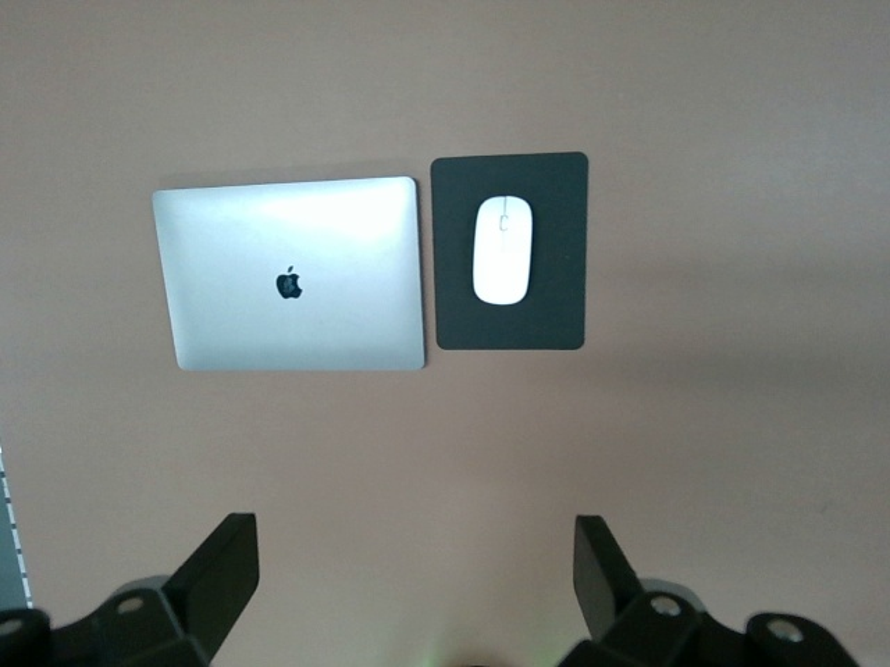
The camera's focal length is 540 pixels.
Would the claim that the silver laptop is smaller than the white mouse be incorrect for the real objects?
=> Yes
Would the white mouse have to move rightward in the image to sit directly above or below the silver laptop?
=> No
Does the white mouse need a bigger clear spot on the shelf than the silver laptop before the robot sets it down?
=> No
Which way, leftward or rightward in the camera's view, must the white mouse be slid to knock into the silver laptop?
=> Leftward
